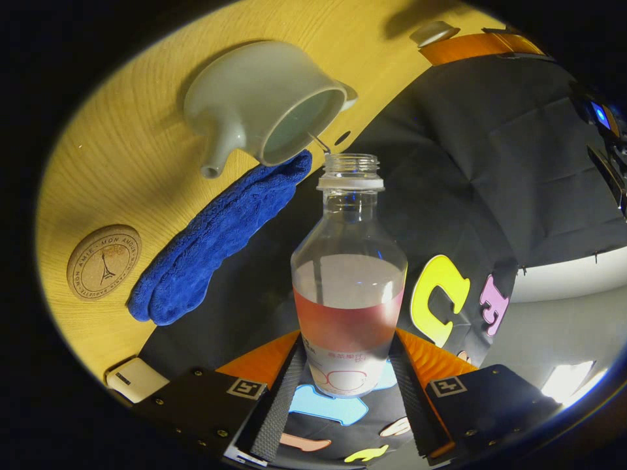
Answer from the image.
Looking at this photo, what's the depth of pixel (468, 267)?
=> 69.4 cm.
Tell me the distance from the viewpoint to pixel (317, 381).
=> 11.7 cm.
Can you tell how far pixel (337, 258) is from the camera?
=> 8.6 cm.
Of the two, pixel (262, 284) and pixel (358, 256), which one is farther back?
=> Pixel (262, 284).
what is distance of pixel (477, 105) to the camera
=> 41.7 cm.
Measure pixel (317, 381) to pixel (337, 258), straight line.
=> 11.4 cm.
